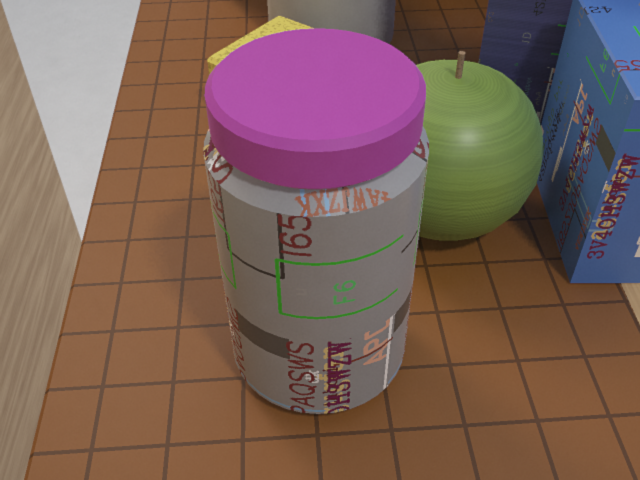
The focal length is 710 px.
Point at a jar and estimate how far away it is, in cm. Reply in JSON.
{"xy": [317, 211], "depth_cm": 17.6}
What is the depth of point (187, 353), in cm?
26.3
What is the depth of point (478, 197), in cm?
26.3
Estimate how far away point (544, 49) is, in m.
0.31
